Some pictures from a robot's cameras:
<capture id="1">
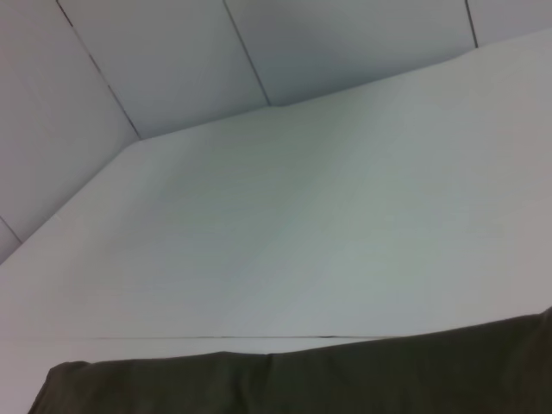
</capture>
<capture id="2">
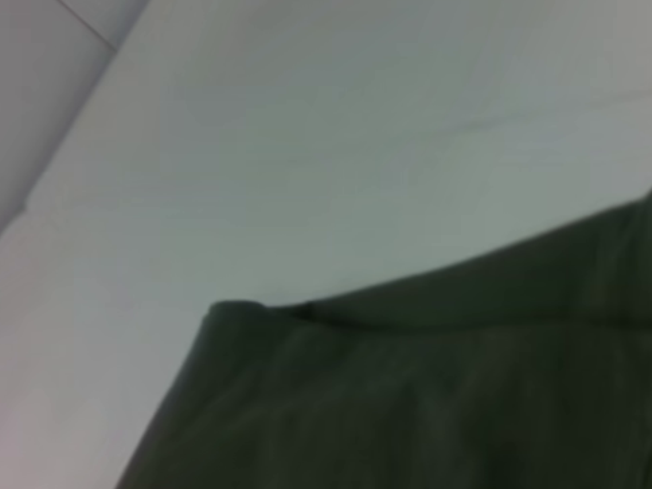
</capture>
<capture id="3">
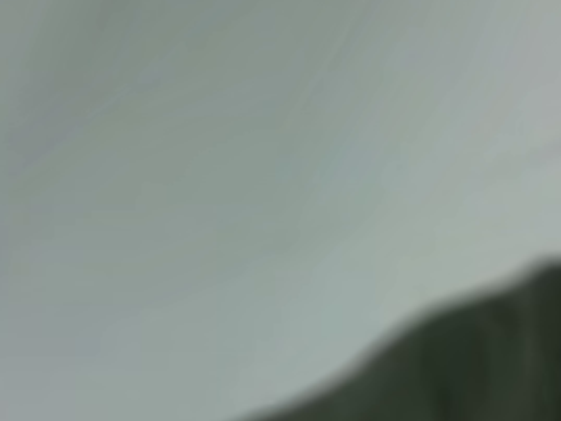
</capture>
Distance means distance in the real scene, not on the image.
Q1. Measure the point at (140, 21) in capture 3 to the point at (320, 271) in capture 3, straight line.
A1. 30.8cm

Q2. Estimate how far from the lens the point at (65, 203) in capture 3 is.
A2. 66.9cm

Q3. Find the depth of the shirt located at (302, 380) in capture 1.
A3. 42.5cm

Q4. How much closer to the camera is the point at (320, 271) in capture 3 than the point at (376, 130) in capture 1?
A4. 26.4cm

